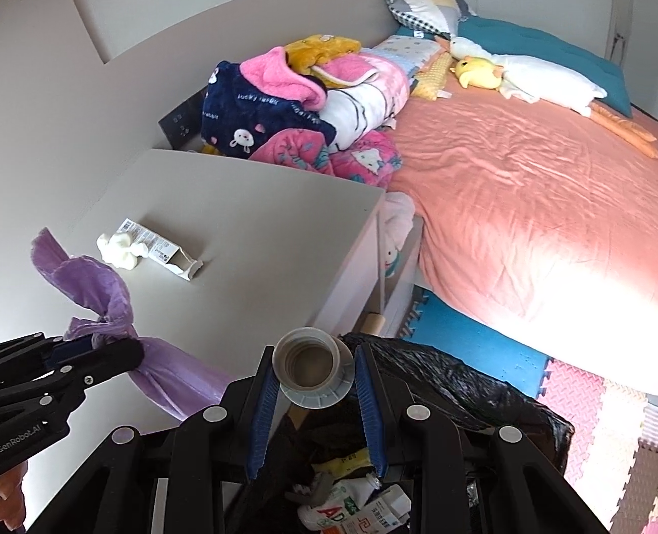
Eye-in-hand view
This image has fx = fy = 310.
the black bag at pixel (469,393) z-depth: 31 cm
distance camera to the small grey cup-like lid at pixel (312,367): 13 cm
range delta pixel (219,159) minus pixel (351,183): 8 cm
depth reading for pixel (433,257): 81 cm
sensor-to-pixel (69,189) distance: 40 cm
pixel (411,77) distance from viewpoint: 97 cm
pixel (567,238) distance from lens: 60 cm
camera depth of pixel (169,172): 46 cm
